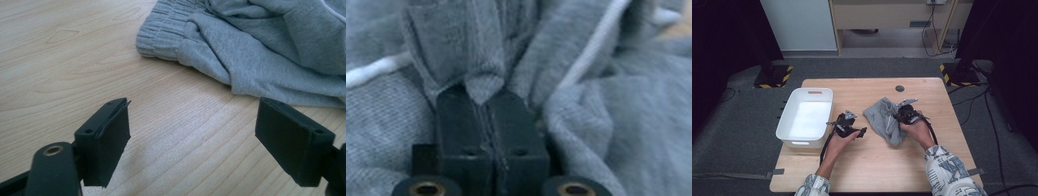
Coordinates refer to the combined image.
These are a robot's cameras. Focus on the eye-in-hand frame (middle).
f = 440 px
| est. distance the spot at pixel x=610, y=155 to the spot at pixel x=505, y=95 (centimeters) | 2.9 |
| the spot at pixel x=505, y=48 range from camera (centimeters) | 12.3 |
| closest to lens, the spot at pixel x=354, y=129 or the spot at pixel x=651, y=33 | spot at pixel x=354, y=129 |
| far object the spot at pixel x=610, y=155 vs the spot at pixel x=462, y=182 | spot at pixel x=610, y=155 |
| the spot at pixel x=572, y=29 depth value (centimeters) | 12.1 |
| point-to-point distance the spot at pixel x=572, y=29–the spot at pixel x=505, y=48 (centimeters) | 1.9 |
| the spot at pixel x=651, y=33 to the spot at pixel x=354, y=129 straight line (centimeters) | 9.2 |
| estimated depth of the spot at pixel x=505, y=95 (centimeters) | 11.2 |
